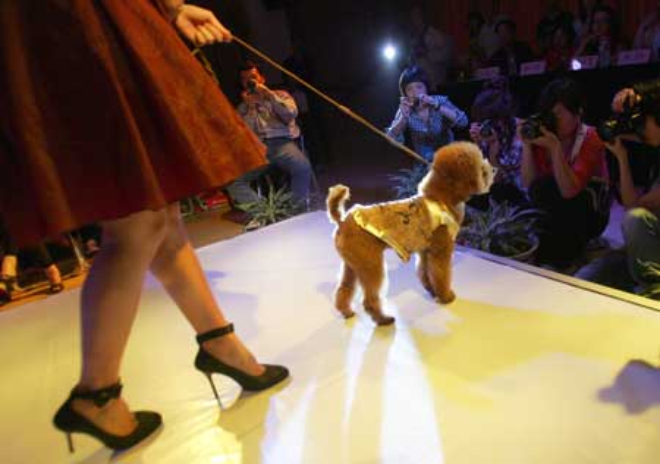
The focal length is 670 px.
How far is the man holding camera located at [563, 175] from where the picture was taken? About 271 centimeters.
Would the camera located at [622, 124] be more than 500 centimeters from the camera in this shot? No
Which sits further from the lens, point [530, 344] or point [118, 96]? Point [530, 344] is the farther one.
